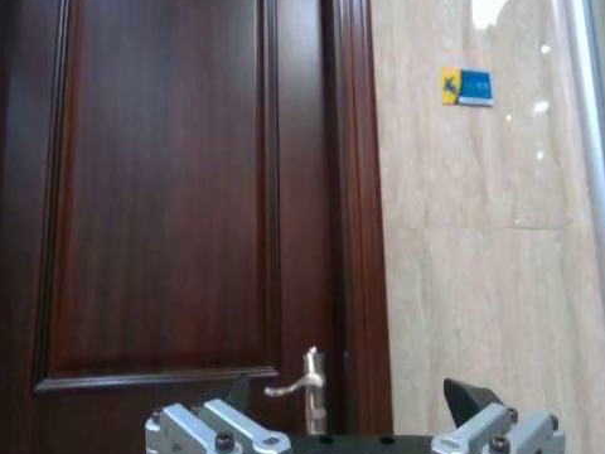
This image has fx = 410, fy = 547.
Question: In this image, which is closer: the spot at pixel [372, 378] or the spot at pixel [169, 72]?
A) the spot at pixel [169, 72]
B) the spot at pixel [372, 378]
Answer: B

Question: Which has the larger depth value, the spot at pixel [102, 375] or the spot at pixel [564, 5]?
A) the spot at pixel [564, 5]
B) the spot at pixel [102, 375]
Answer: A

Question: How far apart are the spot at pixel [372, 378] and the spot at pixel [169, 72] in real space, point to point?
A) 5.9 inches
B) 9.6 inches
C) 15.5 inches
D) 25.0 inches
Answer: D

